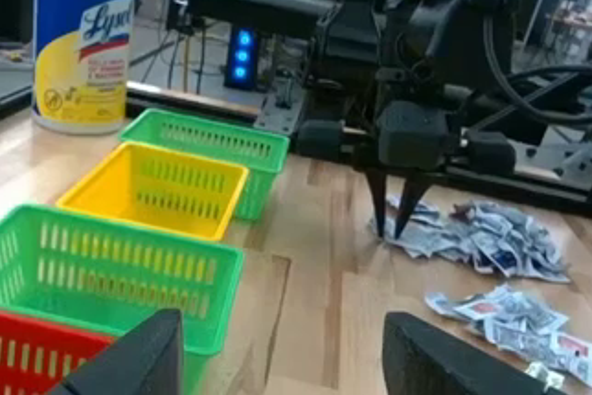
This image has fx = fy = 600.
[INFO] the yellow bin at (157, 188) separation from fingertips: 40 cm
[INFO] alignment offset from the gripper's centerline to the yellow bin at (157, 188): 8 cm left; 8 cm down
